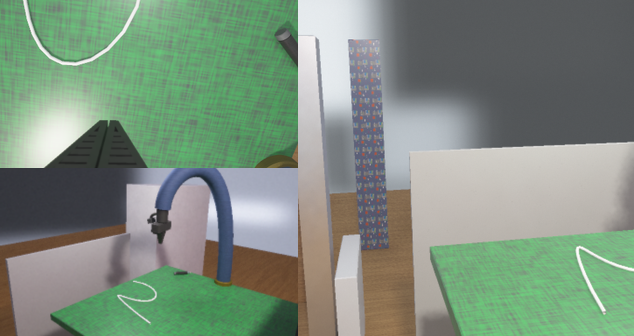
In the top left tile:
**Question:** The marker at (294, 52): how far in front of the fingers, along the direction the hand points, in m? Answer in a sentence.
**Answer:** For the fingertips to be even with the marker at (294, 52), the arm must advance 0.224 meters.

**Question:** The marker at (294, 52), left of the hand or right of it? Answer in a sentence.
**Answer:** To line up with the marker at (294, 52), the gripper must shift right.

